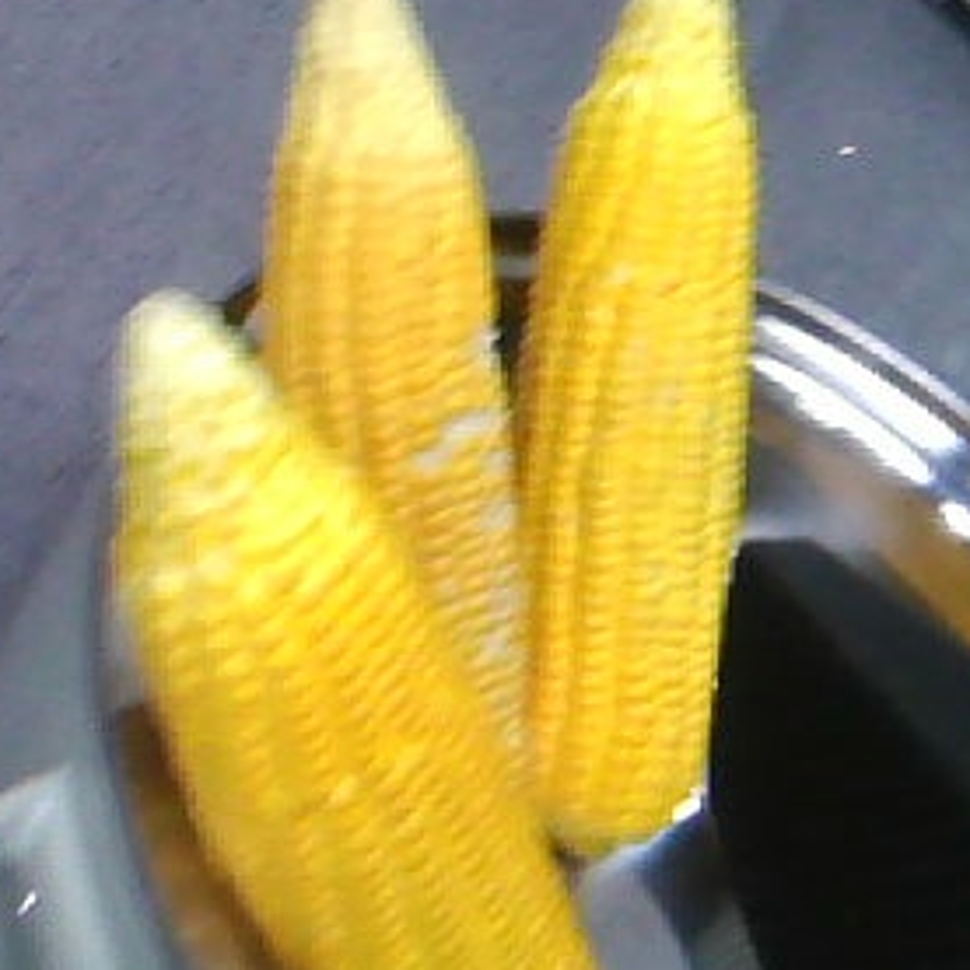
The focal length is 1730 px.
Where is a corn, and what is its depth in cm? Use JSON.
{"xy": [365, 821], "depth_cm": 24.7}
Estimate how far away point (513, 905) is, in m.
0.269
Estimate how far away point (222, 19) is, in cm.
66.3
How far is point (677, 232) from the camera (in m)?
0.348
